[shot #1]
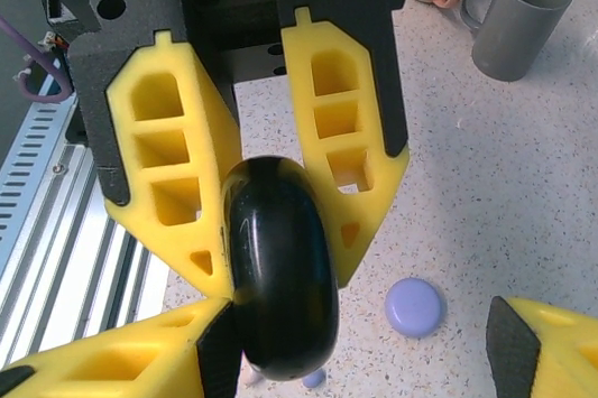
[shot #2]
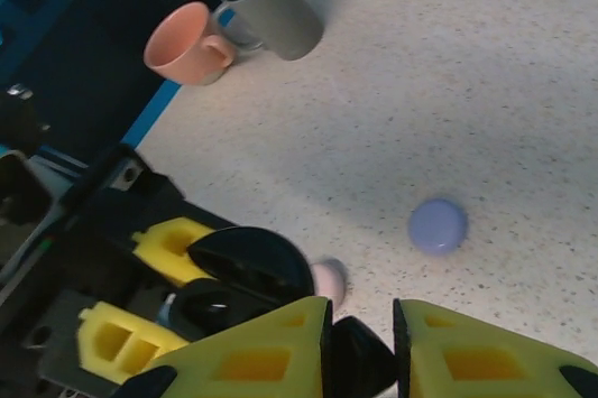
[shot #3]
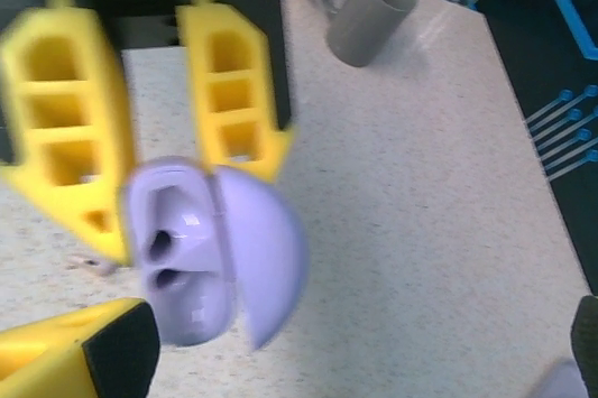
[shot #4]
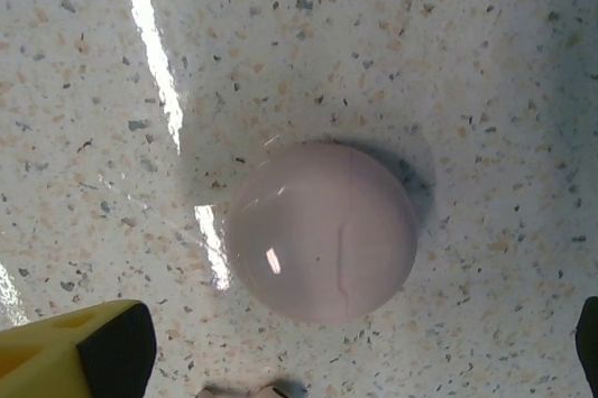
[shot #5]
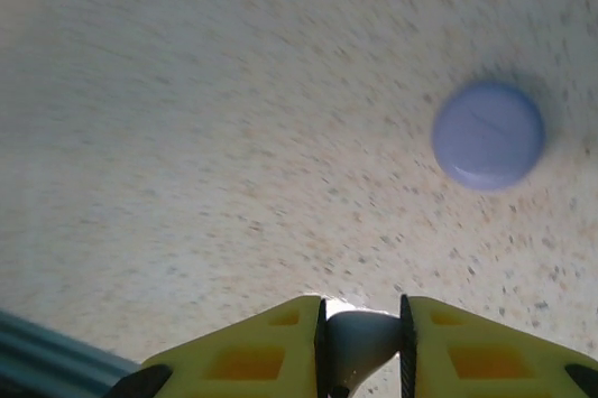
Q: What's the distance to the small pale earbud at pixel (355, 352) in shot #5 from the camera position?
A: 3.2 in
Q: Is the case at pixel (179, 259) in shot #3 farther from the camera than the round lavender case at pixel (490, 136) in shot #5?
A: no
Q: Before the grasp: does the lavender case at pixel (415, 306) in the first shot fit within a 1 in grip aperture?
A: no
